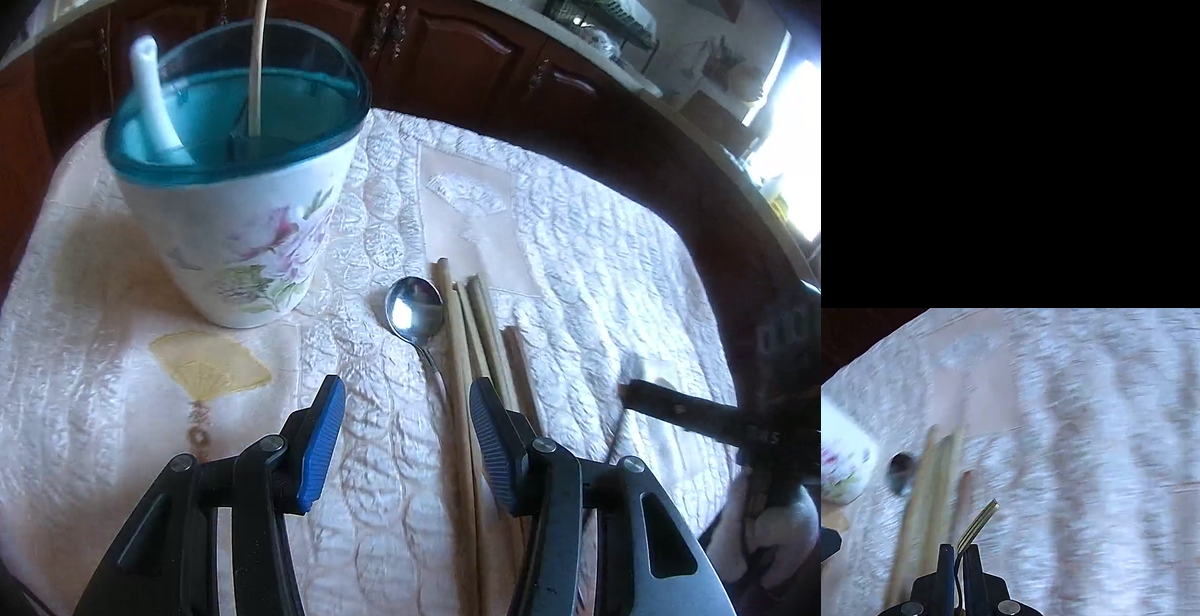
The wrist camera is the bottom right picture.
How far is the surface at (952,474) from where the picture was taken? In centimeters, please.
approximately 21.3 centimeters

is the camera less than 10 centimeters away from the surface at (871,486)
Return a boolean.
false

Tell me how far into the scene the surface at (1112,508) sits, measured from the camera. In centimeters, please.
approximately 14.5 centimeters

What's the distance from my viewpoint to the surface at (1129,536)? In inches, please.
approximately 5.3 inches

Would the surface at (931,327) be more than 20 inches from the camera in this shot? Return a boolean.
false

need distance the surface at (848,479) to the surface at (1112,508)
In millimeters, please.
approximately 250 millimeters

